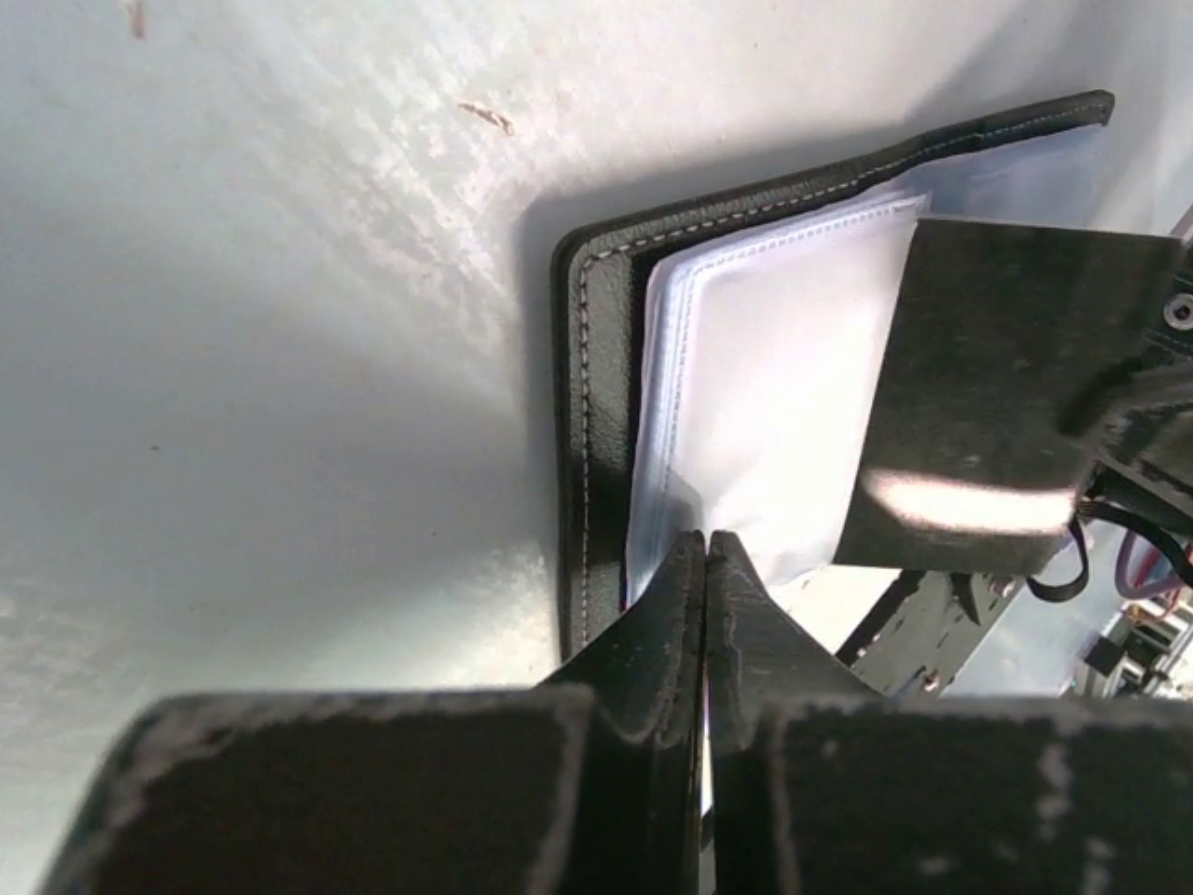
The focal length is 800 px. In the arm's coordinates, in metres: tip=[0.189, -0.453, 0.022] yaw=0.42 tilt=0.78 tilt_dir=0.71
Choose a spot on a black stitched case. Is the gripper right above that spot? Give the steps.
Black stitched case: pixel (608, 252)
Spot straight below the gripper: (668, 518)
Gap right in the picture ≈ -0.012 m
Gap up in the picture ≈ 0.061 m
Picture right, in the arm's axes = (cos(yaw), sin(yaw)) = (cos(0.42), sin(0.42)) = (0.913, 0.408)
Picture up, in the arm's axes = (-sin(yaw), cos(yaw)) = (-0.408, 0.913)
Move = gap right · picture right + gap up · picture up = -0.012 · (0.913, 0.408) + 0.061 · (-0.408, 0.913) = (-0.036, 0.051) m
Goal = tip + move = (0.189, -0.453) + (-0.036, 0.051) = (0.153, -0.402) m
Length of the move = √((-0.036)² + 0.051²) = 0.062 m
Lined up (within 0.02 m)? 0.062 ≥ 0.02, so no
